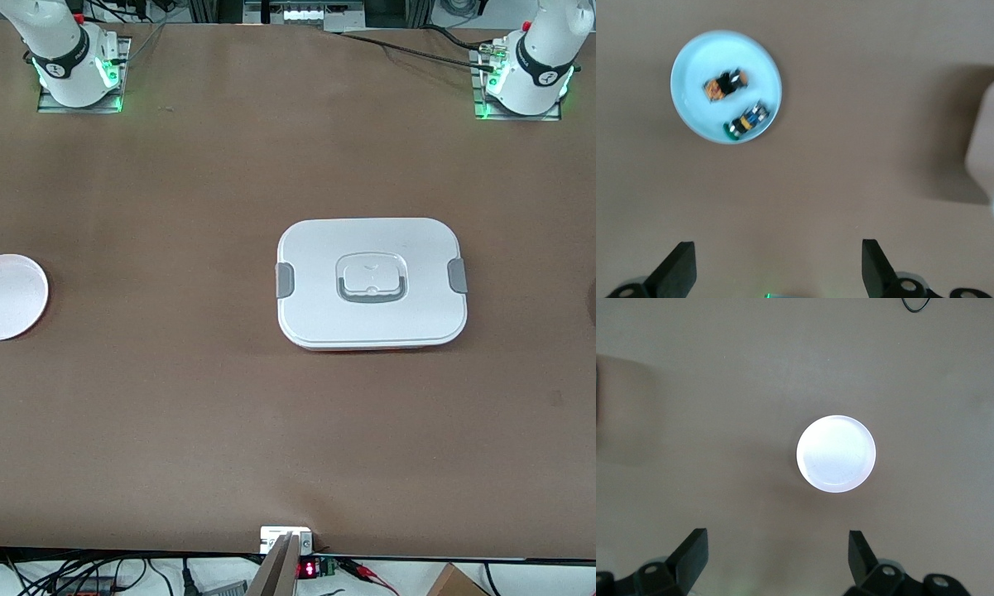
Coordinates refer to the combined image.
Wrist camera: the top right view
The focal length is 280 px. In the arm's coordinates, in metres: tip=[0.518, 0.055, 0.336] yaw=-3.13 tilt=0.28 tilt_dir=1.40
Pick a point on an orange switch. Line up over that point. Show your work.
Orange switch: at (724, 85)
Where the gripper would land: (802, 104)
Error right in the image ≈ -0.123 m
Error up in the image ≈ 0.039 m
Image right, in the arm's axes = (cos(yaw), sin(yaw)) = (cos(-3.13), sin(-3.13)) = (-1.000, -0.012)
Image up, in the arm's axes = (-sin(yaw), cos(yaw)) = (0.012, -1.000)
Move = error right × image right + error up × image up = -0.123 × (-1.000, -0.012) + 0.039 × (0.012, -1.000) = (0.123, -0.038) m
Target = tip + move = (0.518, 0.055) + (0.123, -0.038) = (0.641, 0.017) m
Distance to move = √(0.123² + (-0.038)²) = 0.129 m
Already lined up (within 0.02 m)? 0.129 ≥ 0.02, so no
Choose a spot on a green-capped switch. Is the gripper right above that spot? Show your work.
Green-capped switch: at (747, 121)
Where the gripper would land: (802, 104)
Error right in the image ≈ -0.088 m
Error up in the image ≈ -0.018 m
Image right, in the arm's axes = (cos(yaw), sin(yaw)) = (cos(-3.13), sin(-3.13)) = (-1.000, -0.012)
Image up, in the arm's axes = (-sin(yaw), cos(yaw)) = (0.012, -1.000)
Move = error right × image right + error up × image up = -0.088 × (-1.000, -0.012) + (-0.018) × (0.012, -1.000) = (0.088, 0.019) m
Target = tip + move = (0.518, 0.055) + (0.088, 0.019) = (0.606, 0.074) m
Distance to move = √(0.088² + 0.019²) = 0.090 m
Lined up (within 0.02 m)? 0.090 ≥ 0.02, so no
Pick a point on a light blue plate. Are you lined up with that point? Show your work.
Light blue plate: at (694, 111)
Where the gripper would land: (802, 104)
Error right in the image ≈ -0.187 m
Error up in the image ≈ -0.009 m
Image right, in the arm's axes = (cos(yaw), sin(yaw)) = (cos(-3.13), sin(-3.13)) = (-1.000, -0.012)
Image up, in the arm's axes = (-sin(yaw), cos(yaw)) = (0.012, -1.000)
Move = error right × image right + error up × image up = -0.187 × (-1.000, -0.012) + (-0.009) × (0.012, -1.000) = (0.187, 0.011) m
Target = tip + move = (0.518, 0.055) + (0.187, 0.011) = (0.705, 0.066) m
Distance to move = √(0.187² + 0.011²) = 0.187 m
Lined up (within 0.02 m)? 0.187 ≥ 0.02, so no
